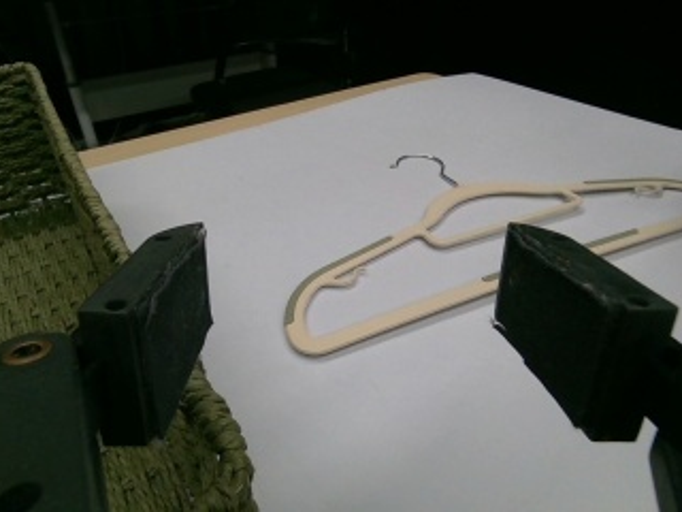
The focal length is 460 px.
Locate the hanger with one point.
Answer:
(442,212)

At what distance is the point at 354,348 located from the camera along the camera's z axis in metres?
0.277

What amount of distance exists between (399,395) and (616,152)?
0.418 meters

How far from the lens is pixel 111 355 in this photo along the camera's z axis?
70 millimetres

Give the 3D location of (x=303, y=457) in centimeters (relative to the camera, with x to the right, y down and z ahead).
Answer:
(-1.8, 9.6, 22.0)

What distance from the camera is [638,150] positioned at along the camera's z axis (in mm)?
515

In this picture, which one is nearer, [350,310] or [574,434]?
[574,434]

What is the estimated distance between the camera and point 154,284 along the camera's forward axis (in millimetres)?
77

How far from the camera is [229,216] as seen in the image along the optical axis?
0.392 m

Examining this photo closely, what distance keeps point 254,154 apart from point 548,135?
1.114ft

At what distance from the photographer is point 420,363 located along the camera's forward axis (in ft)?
0.880

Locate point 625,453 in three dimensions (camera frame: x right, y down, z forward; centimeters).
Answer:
(13.8, 9.6, 22.7)

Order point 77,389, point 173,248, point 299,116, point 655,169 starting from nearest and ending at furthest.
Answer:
1. point 77,389
2. point 173,248
3. point 655,169
4. point 299,116

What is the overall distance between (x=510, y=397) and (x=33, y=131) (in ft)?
1.278

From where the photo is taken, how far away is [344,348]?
0.275 m

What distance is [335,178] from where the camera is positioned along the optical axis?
1.480 feet

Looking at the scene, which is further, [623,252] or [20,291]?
[623,252]

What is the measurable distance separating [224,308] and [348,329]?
83 millimetres
